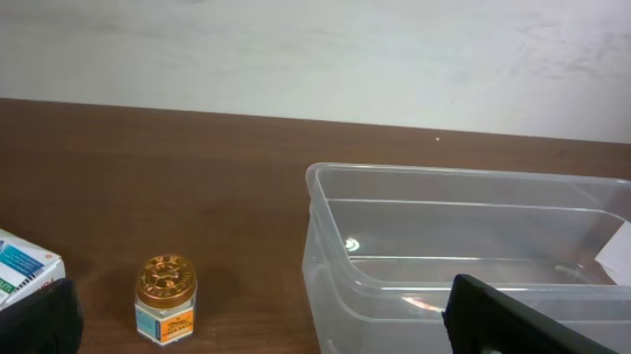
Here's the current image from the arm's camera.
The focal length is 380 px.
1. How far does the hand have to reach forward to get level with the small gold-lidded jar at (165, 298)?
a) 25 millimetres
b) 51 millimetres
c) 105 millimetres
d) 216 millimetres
c) 105 millimetres
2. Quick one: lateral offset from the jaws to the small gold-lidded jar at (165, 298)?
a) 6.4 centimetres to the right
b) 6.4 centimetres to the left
b) 6.4 centimetres to the left
